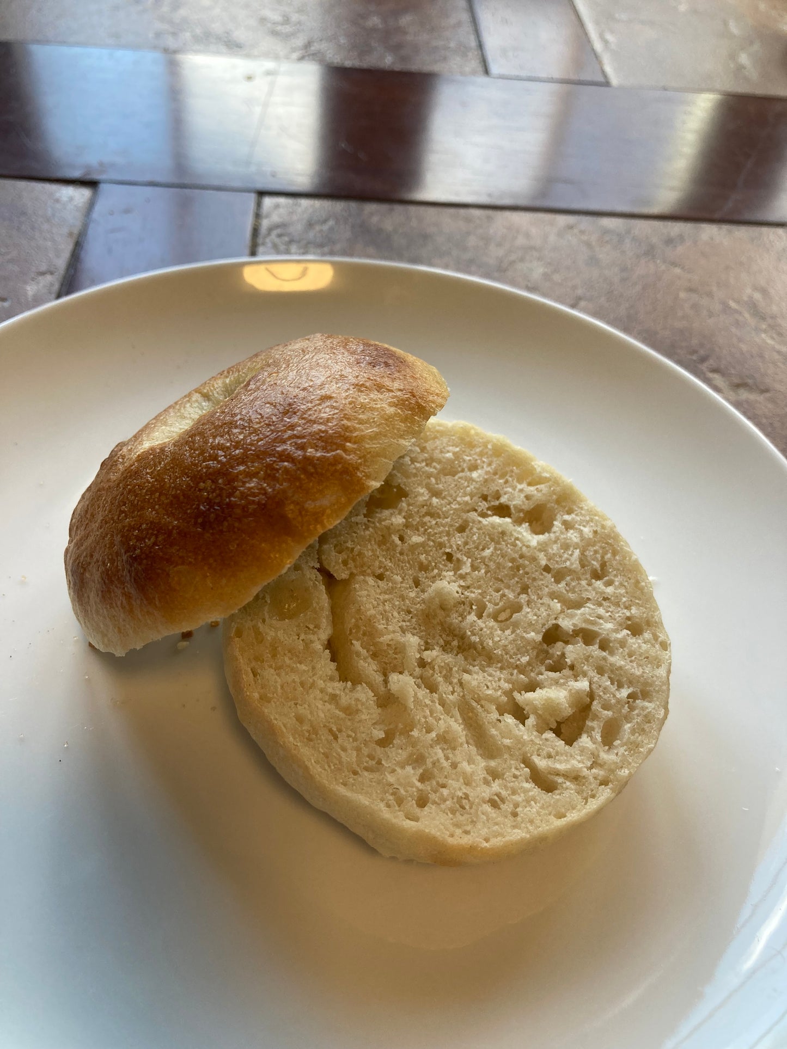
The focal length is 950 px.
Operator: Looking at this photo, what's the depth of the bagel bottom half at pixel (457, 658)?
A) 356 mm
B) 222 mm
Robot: B
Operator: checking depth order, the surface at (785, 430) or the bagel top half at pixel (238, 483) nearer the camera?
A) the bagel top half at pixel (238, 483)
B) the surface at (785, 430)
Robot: A
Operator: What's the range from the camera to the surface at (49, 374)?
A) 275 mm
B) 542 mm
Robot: A
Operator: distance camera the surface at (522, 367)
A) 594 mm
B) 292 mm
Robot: B
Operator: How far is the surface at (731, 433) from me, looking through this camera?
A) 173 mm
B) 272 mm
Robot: B
